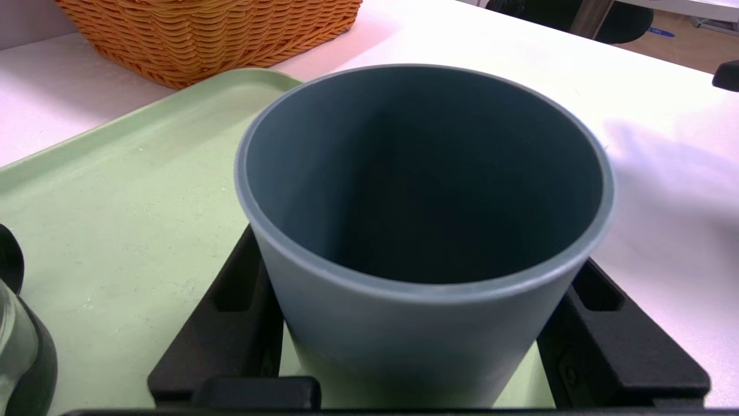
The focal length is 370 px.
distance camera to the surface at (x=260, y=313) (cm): 7.8
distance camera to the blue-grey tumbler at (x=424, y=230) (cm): 12.8
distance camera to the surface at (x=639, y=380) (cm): 6.4
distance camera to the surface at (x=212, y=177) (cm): 21.3
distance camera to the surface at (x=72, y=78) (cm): 27.7
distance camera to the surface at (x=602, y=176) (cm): 6.7
